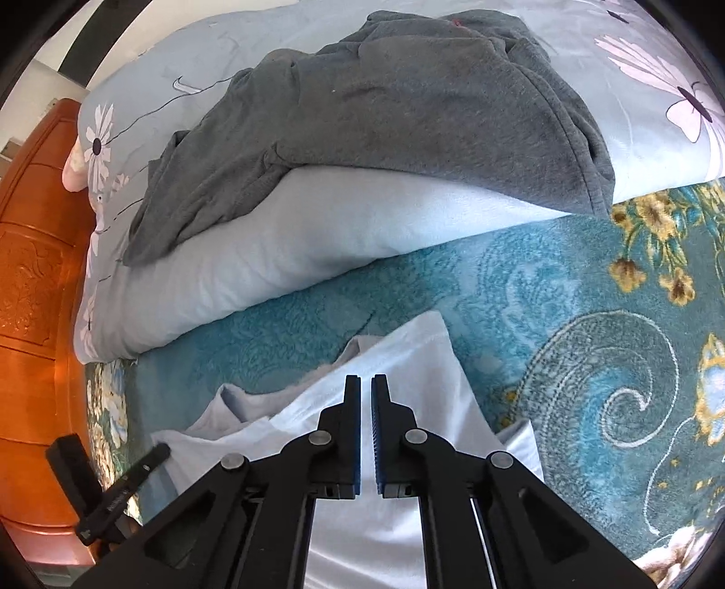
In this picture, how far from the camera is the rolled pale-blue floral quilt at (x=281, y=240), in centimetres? About 17.7 centimetres from the camera.
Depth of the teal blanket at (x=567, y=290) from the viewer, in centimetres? It's about 13.8 centimetres away.
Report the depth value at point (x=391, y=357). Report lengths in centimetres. It's 14.7 centimetres away.
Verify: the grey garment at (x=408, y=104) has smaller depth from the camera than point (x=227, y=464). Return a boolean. False
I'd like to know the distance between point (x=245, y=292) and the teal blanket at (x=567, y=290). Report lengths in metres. They're about 0.231 metres apart.
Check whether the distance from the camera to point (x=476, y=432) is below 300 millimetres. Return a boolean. True
